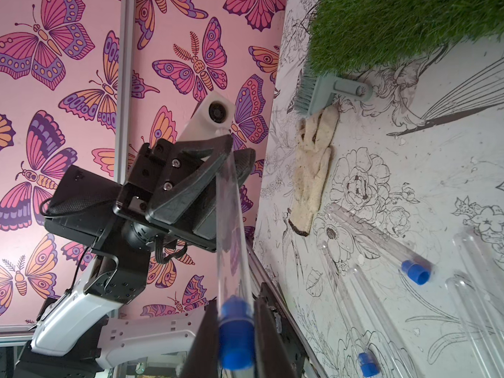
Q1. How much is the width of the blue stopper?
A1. 0.011 m

